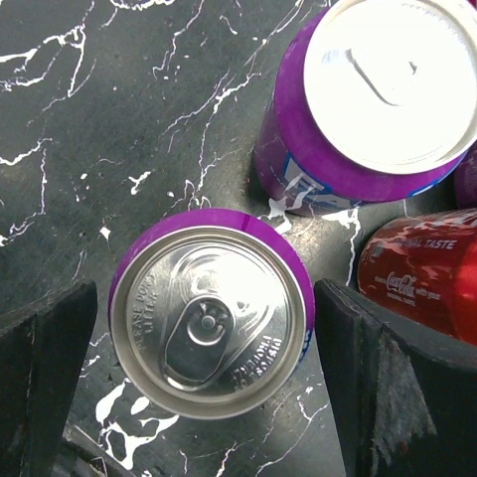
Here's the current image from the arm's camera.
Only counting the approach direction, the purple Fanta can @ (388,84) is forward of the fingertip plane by 18 mm.
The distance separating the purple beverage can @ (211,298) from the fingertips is 39 mm.
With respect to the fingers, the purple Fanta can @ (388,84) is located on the right.
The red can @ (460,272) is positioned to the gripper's right.
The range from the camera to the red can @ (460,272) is 123 mm.
